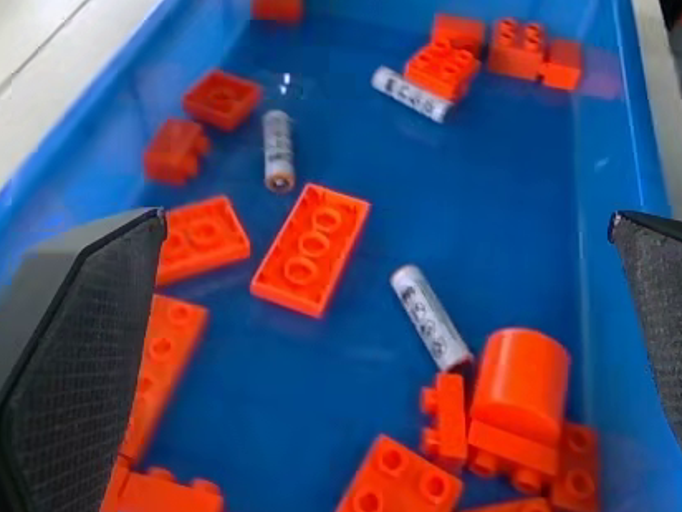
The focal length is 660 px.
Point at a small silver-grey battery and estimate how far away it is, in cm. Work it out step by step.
Location: (426, 312)
Endpoints: (399, 268), (457, 365)
Size in the image = √((457 - 399)² + (365 - 268)²) = 113 px
Real size ≈ 4.3 cm
Distance = focal length × real size / size in the image = 660 × 4.3 / 113 = 25.1 cm
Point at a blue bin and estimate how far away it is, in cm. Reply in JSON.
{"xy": [497, 196], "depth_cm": 30.6}
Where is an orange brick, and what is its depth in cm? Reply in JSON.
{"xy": [393, 511], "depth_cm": 19.3}
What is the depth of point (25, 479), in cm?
6.0
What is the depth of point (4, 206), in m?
0.21
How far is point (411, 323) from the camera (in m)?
0.26
